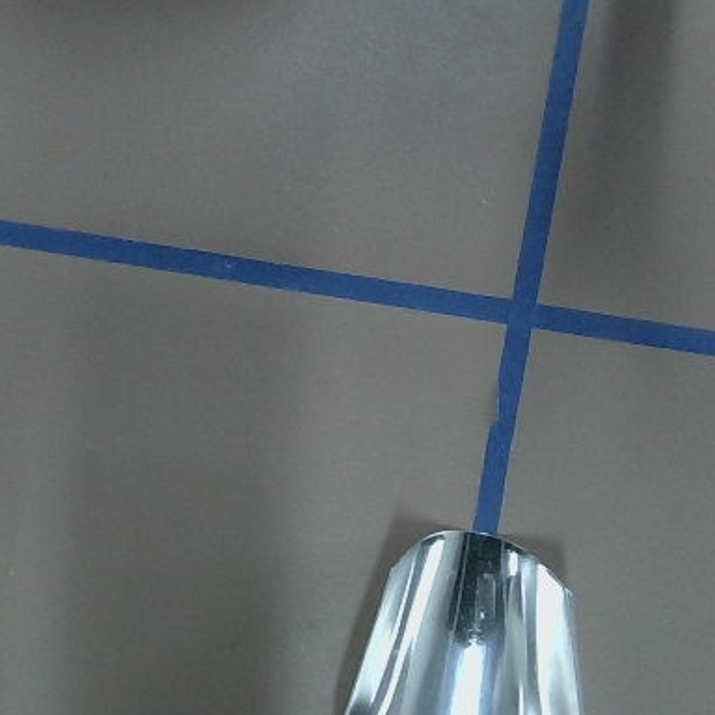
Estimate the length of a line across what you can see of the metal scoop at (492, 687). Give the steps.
Actual span ≈ 8.8 cm
Edge pixels: (354, 687), (580, 687)
Span in pixels = 580 - 354 = 226 px
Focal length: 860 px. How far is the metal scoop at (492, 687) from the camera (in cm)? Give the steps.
Depth = focal length · actual span / span in pixels = 860 · 8.8 / 226 = 33.5 cm
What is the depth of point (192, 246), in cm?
34.6
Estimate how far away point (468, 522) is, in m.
0.348
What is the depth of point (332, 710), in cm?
35.2
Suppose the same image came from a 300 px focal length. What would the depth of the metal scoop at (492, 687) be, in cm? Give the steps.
Depth = focal length · actual span / span in pixels = 300 · 8.8 / 226 = 11.7 cm
